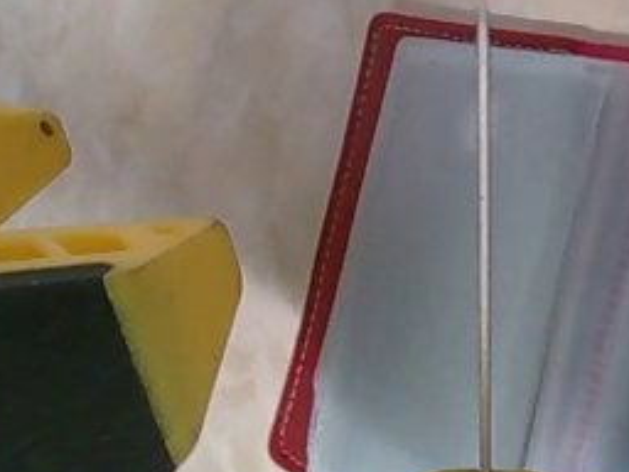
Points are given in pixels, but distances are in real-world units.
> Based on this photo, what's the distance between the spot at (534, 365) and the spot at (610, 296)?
2.1 centimeters
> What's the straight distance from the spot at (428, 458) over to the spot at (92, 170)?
19.4 centimeters
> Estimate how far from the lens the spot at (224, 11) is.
28.0 centimeters
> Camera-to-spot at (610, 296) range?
14.6 centimeters
